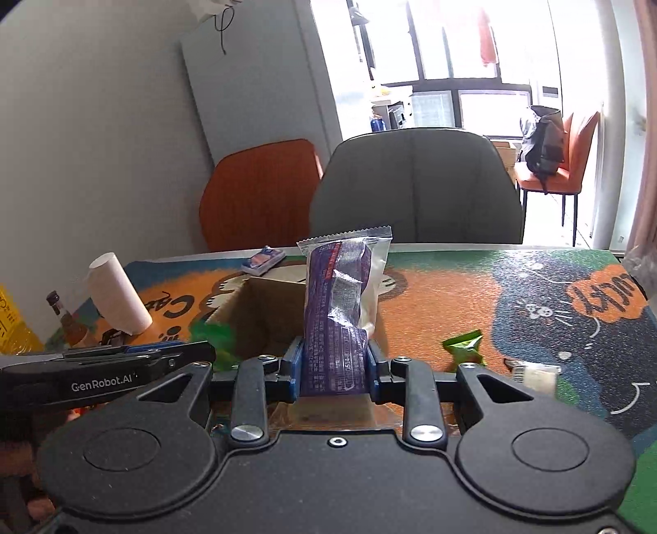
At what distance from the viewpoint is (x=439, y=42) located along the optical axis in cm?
222.8

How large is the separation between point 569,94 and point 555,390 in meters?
2.314

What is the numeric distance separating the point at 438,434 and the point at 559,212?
2.465m

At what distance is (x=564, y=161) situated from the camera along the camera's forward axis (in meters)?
1.393

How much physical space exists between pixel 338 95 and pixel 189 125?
1.844 ft

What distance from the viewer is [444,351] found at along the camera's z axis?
322 mm

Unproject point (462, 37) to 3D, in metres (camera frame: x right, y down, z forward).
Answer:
(1.194, -2.247, 2.118)

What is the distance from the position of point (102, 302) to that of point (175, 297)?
155 millimetres

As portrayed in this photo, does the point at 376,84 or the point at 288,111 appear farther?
the point at 376,84

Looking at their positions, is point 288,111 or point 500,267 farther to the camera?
point 288,111

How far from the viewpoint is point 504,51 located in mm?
2040

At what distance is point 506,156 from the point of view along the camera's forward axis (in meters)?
2.077

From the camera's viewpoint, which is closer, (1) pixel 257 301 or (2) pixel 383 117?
(1) pixel 257 301

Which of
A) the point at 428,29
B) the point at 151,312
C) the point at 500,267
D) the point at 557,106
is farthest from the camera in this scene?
the point at 428,29

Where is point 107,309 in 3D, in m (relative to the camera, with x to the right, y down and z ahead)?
(-0.387, 0.062, 0.407)

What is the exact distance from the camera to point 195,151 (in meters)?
0.999

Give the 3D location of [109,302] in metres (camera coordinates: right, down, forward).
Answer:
(-0.378, 0.051, 0.403)

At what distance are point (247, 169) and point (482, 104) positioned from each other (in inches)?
105.43

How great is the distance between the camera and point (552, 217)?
185.1 centimetres

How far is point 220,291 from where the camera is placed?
51.7cm

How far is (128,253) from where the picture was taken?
2.591ft

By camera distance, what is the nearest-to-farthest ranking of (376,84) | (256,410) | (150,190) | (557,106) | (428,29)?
1. (256,410)
2. (150,190)
3. (376,84)
4. (557,106)
5. (428,29)

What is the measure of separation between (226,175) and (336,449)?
40.32 inches
